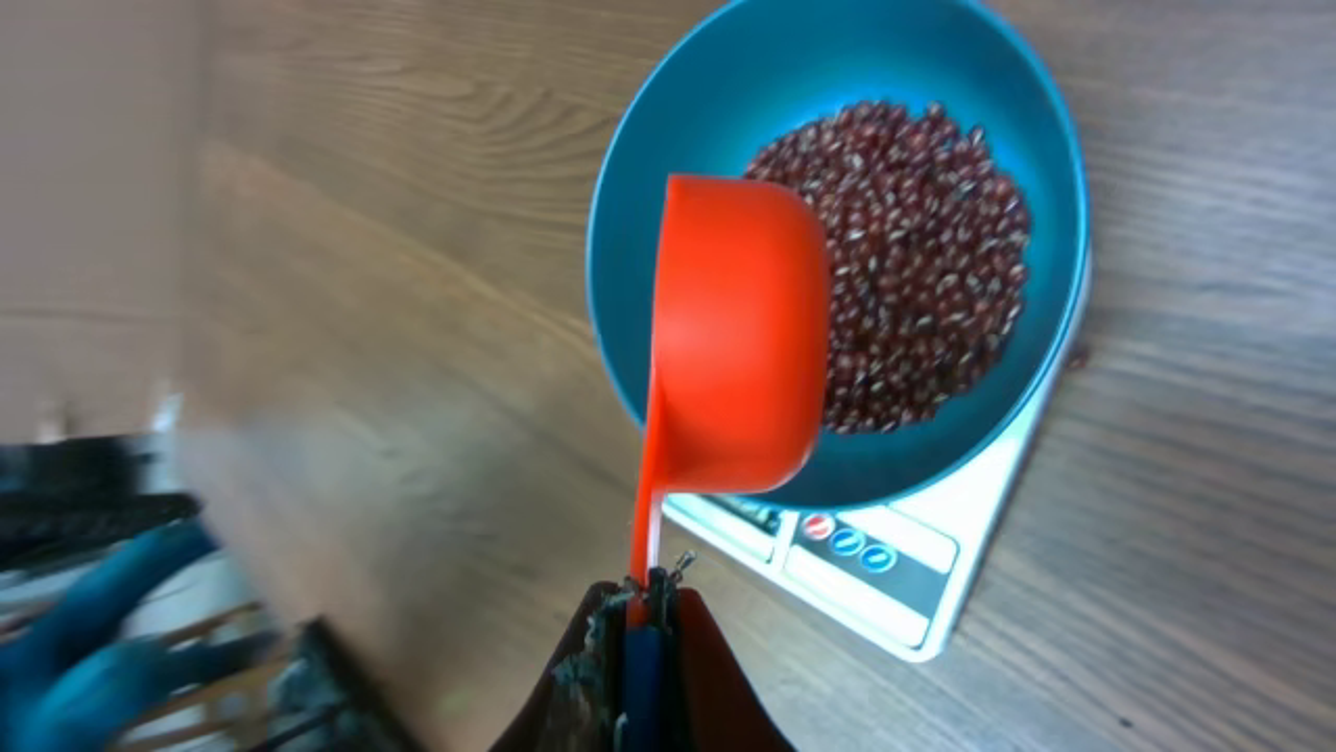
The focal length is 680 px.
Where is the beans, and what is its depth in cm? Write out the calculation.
Location: (917, 230)
Edge pixels: (858, 104), (950, 395)
Size in the image = sqrt((950 - 858)^2 + (395 - 104)^2) = 305 px
True size ≈ 11.2 cm
Depth = focal length * true size / size in the image = 680 * 11.2 / 305 = 25.0 cm
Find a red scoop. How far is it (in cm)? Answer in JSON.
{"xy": [735, 314], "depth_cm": 9.3}
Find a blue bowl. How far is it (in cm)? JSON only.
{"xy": [625, 230], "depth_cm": 26.9}
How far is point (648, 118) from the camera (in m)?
0.248
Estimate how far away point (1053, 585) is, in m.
0.261
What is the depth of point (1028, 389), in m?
0.172
